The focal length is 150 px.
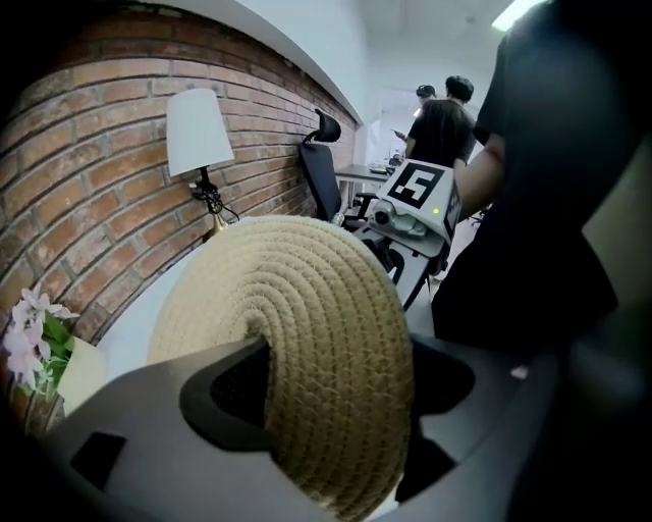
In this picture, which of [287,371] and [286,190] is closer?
[287,371]

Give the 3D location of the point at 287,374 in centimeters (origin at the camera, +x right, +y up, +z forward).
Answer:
(-2.0, -5.7, 6.5)

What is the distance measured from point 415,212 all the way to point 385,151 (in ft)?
11.013

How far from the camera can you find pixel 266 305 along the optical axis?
3.17 inches

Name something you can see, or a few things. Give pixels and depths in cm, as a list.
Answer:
- lid [294,335]: 7.1 cm

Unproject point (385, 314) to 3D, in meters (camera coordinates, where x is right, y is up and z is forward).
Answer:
(0.026, -0.025, 0.066)

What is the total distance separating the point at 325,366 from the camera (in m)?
0.063

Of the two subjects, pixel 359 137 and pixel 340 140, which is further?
pixel 359 137

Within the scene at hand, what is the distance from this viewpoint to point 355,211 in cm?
271.7

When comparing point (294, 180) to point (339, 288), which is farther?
point (294, 180)

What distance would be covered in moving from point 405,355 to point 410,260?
11.5 cm

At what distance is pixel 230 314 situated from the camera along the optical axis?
0.264 ft

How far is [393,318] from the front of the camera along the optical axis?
2.55 inches

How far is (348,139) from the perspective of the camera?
1755 millimetres

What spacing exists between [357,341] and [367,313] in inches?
0.53

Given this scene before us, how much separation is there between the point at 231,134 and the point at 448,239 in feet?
2.179

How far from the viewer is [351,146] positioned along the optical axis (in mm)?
1999

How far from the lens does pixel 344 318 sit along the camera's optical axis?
6.9cm
